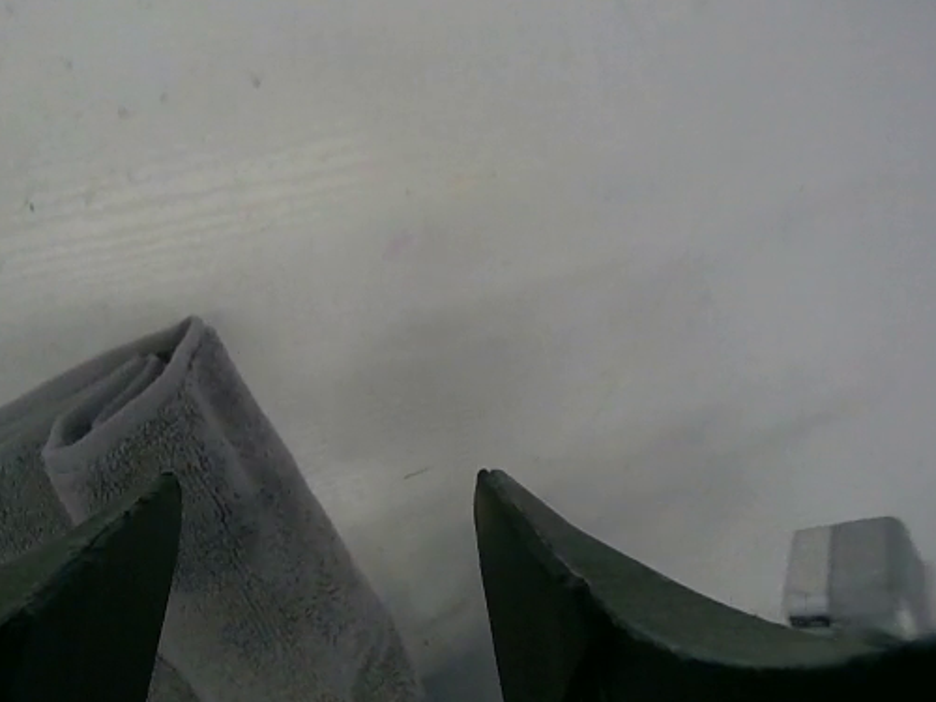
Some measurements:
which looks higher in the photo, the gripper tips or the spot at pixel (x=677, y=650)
The gripper tips.
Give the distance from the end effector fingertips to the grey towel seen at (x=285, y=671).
0.094 m.
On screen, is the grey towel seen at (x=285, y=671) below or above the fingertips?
Below.
